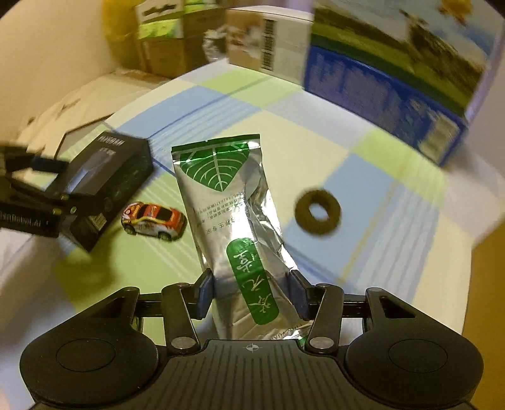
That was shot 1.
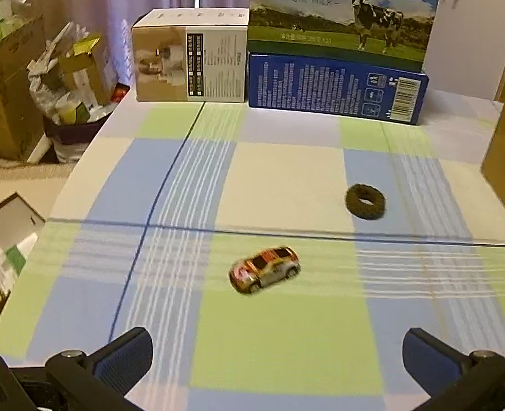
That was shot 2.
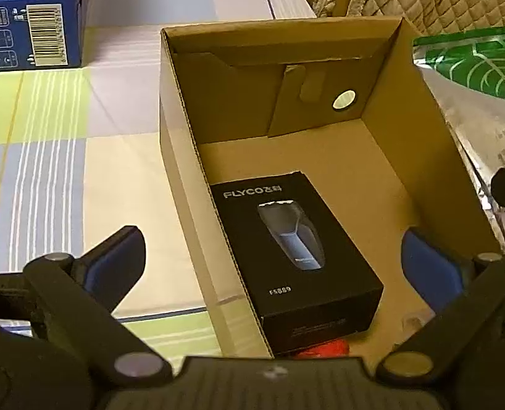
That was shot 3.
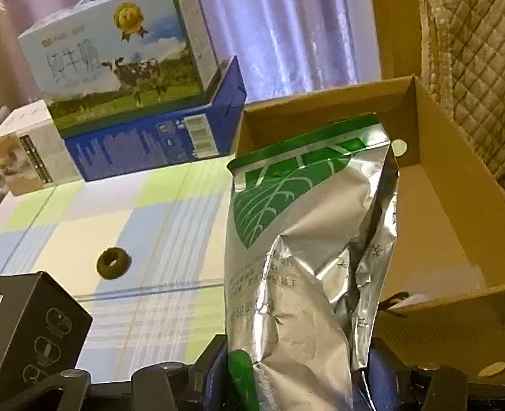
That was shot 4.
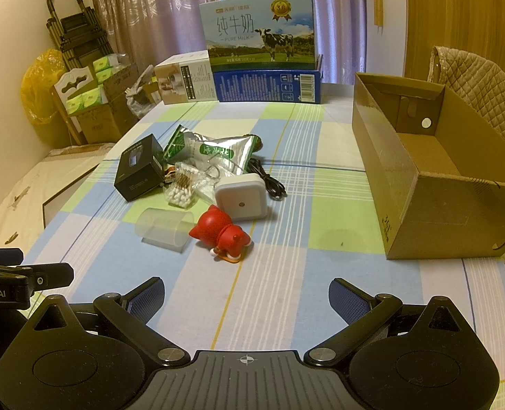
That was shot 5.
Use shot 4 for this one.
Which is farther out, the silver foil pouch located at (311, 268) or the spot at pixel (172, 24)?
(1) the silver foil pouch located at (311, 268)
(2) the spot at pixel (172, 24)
(2) the spot at pixel (172, 24)
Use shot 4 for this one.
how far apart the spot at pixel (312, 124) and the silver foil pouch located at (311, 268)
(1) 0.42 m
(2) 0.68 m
(1) 0.42 m
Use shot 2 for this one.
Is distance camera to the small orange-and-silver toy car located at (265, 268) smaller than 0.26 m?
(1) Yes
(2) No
(2) No
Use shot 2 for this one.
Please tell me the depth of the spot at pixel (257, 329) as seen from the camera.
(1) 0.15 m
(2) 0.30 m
(2) 0.30 m
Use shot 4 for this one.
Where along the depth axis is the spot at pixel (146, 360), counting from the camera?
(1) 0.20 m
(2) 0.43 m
(2) 0.43 m
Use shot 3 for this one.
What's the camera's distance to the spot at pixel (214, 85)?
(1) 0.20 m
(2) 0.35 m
(2) 0.35 m
